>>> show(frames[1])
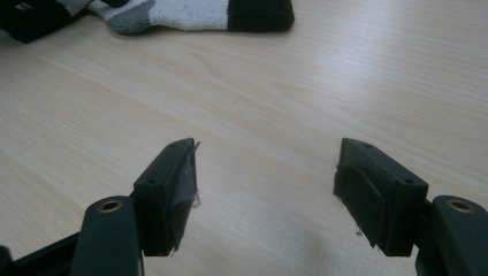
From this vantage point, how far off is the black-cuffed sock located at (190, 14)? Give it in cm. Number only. 25.6
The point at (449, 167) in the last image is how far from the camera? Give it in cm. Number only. 14.6
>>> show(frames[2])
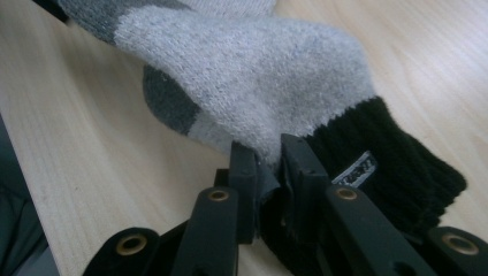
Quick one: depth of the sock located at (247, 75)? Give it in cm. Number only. 10.1
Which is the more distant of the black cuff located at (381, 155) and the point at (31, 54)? point at (31, 54)
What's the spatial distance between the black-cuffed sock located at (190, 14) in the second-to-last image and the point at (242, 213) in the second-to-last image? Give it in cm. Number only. 21.3
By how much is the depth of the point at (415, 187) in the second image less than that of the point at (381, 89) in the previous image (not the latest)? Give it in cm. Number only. 8.2
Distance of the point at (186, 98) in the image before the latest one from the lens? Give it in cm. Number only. 19.7
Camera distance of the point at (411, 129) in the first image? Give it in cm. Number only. 16.5
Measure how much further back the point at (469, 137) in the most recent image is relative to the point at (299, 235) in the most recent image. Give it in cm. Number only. 9.9
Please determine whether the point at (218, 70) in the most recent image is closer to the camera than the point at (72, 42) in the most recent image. yes
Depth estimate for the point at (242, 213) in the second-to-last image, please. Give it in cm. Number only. 13.8
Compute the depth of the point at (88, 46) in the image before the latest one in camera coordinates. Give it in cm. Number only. 25.2
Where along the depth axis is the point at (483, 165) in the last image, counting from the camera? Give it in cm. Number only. 17.0
